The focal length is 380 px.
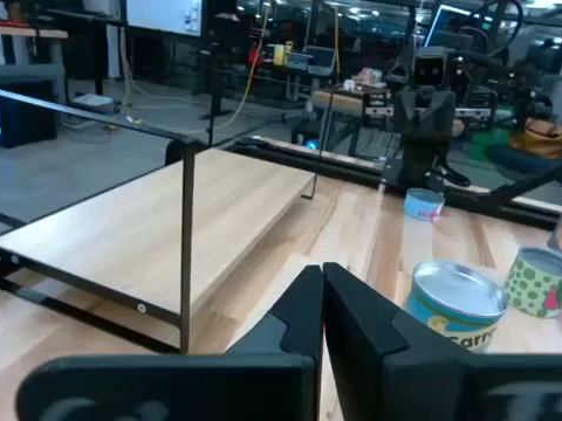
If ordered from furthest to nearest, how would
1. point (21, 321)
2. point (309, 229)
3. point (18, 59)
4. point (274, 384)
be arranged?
point (18, 59), point (309, 229), point (21, 321), point (274, 384)

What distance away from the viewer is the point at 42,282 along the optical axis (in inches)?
14.26

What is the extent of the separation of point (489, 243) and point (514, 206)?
0.18 metres

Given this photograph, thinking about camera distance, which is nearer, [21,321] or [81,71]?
[21,321]

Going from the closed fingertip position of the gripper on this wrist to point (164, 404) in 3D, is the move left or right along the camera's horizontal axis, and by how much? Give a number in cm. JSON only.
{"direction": "left", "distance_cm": 2.3}

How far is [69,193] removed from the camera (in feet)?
8.11

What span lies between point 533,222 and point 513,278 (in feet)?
1.02

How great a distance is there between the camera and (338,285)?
0.289ft

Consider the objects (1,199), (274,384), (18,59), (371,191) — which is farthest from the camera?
(18,59)

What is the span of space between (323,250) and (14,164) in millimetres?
3077

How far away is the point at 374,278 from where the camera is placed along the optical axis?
1.487ft

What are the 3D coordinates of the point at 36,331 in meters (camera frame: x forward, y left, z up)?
(0.311, 0.201, -0.100)

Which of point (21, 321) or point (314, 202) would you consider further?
point (314, 202)

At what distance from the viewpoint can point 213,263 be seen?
353 millimetres

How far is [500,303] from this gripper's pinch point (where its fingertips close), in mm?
215

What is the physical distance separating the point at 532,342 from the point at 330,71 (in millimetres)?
4072

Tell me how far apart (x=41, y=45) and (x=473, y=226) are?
3952mm

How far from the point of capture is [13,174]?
2.62 meters

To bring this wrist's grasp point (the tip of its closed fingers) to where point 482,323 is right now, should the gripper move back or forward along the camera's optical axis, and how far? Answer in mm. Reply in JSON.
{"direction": "forward", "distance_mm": 141}

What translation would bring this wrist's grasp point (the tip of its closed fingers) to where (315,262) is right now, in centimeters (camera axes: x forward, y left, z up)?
(35.9, -3.1, -4.4)

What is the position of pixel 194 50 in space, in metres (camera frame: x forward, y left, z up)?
(4.990, 1.126, 2.094)

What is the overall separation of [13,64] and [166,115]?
1518 mm

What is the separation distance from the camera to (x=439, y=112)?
1.711 feet

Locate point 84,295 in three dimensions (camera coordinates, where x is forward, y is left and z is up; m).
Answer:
(0.356, 0.184, -0.080)

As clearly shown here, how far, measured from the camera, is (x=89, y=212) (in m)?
0.41

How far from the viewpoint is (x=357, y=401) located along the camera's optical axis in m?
0.07

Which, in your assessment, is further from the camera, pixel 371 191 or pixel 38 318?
pixel 371 191
